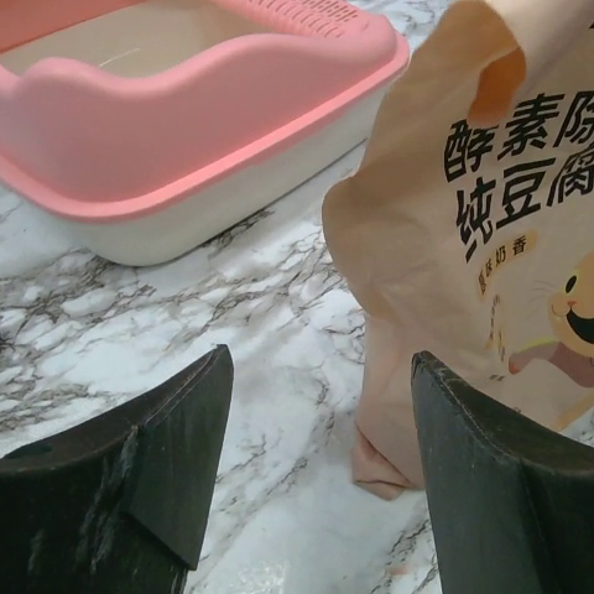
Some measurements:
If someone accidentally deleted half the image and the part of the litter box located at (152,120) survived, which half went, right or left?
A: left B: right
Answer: B
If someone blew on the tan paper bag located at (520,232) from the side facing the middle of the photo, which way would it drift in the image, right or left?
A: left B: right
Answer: B
